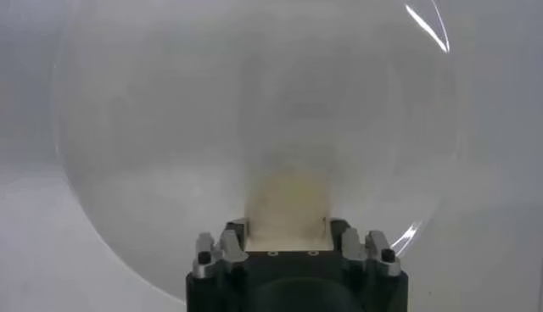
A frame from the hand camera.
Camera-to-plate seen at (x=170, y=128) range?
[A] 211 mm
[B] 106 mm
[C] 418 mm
[A]
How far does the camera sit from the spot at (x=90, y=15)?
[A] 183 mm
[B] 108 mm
[A]
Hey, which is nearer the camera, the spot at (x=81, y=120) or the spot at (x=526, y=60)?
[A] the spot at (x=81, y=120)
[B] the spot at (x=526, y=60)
[A]
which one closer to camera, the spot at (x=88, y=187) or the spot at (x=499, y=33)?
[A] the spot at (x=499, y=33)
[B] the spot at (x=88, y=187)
[B]
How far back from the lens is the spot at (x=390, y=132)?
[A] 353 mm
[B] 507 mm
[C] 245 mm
[C]
